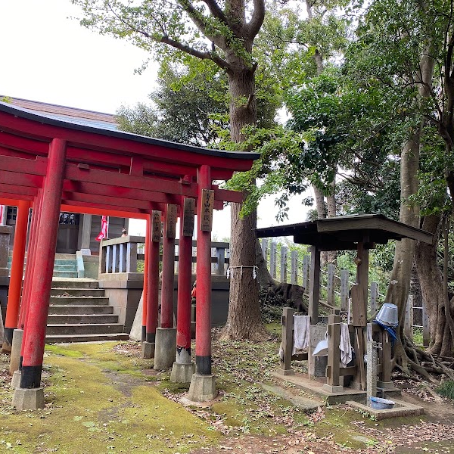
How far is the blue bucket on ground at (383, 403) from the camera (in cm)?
617.2
